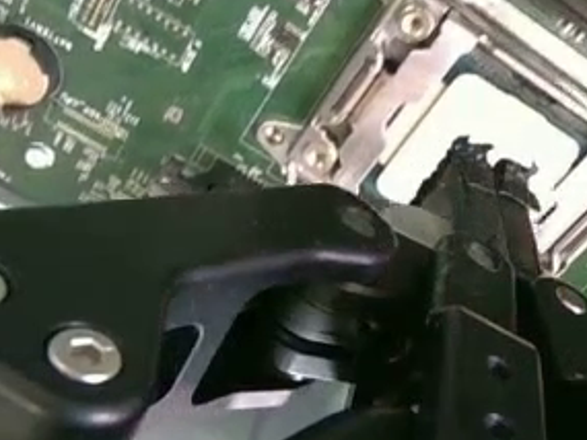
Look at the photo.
Input: Need depth of the spot at [293, 391] from the camera. Answer in inches.
Output: 4.3
Input: Find the depth of the spot at [349, 52]. Answer in inches.
Output: 8.2
Input: i need the depth for the spot at [75, 21]
Answer in inches.
Output: 8.7
Input: Is the gap between the camera and the spot at [64, 50] smaller than 6.5 inches?
Output: No
Input: What's the range from the camera to the spot at [439, 114]? Answer in inches.
Output: 8.0
Input: What's the camera depth reading for the spot at [264, 124]? Answer in inches.
Output: 8.8
Input: How much distance separates the camera from the spot at [233, 130]? Answer in inches.
Output: 9.0
